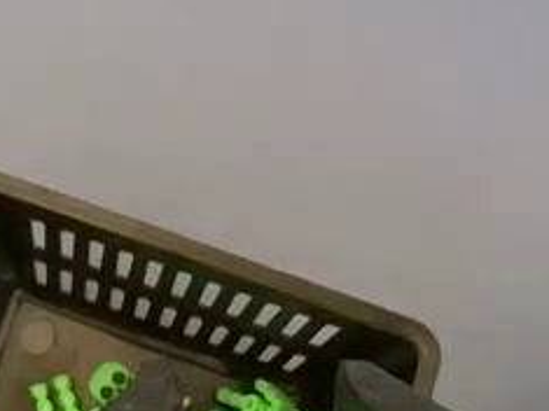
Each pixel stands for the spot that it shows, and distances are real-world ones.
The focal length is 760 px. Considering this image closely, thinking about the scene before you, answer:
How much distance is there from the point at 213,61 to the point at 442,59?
7.1cm

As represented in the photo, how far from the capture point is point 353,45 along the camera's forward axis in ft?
0.79

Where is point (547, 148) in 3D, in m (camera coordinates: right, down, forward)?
(0.081, -0.016, 0.244)

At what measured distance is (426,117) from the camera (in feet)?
0.78

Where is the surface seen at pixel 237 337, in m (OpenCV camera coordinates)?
(-0.010, 0.033, 0.184)

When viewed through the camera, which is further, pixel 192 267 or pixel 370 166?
pixel 370 166

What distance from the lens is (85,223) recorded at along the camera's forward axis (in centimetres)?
15.3

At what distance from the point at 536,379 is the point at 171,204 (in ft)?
0.37

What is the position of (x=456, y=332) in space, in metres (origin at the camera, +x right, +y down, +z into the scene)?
(0.050, 0.037, 0.221)

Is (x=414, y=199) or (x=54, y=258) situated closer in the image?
(x=54, y=258)

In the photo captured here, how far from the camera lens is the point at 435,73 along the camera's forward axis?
0.799 feet

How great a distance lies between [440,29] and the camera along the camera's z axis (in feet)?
0.81

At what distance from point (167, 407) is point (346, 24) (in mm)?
179

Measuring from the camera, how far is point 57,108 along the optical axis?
0.21 meters

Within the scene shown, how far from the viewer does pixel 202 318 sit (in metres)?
0.18

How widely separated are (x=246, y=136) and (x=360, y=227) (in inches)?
1.66

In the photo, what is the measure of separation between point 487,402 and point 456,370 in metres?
0.01

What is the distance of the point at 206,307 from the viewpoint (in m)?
0.17

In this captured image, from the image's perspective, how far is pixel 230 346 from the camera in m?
0.19

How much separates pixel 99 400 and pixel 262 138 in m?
0.09

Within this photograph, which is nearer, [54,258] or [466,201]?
[54,258]
